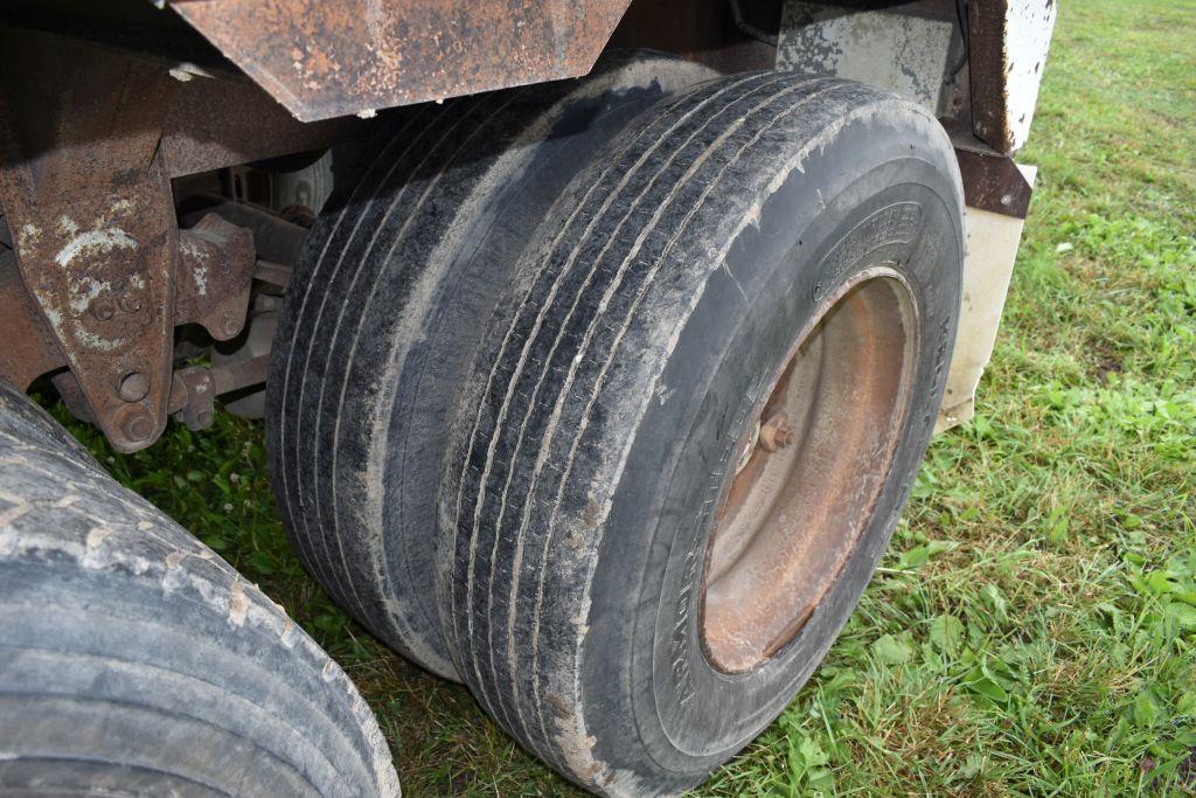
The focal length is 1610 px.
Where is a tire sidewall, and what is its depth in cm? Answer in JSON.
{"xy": [720, 417], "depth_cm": 190.9}
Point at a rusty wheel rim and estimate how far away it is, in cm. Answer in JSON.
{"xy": [811, 470], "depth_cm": 256.0}
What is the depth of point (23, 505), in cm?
152.7
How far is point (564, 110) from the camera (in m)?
2.059
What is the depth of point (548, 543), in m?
1.871
